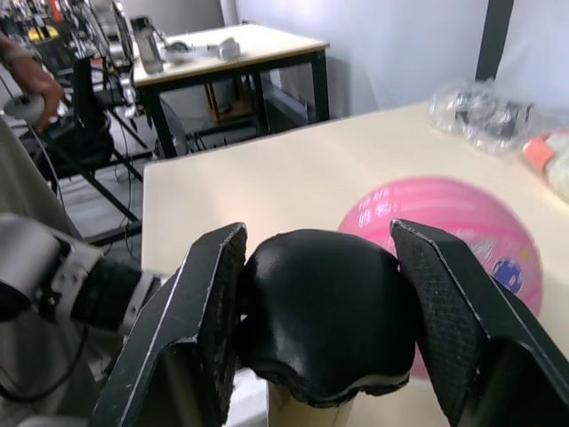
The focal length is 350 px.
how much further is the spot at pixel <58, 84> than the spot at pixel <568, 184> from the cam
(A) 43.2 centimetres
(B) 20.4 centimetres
(B) 20.4 centimetres
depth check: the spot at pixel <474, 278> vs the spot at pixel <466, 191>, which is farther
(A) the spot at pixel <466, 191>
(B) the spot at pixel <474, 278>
(A) the spot at pixel <466, 191>
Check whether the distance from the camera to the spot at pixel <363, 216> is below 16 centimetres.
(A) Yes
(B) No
(B) No
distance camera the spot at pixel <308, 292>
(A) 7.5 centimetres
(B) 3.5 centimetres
(A) 7.5 centimetres
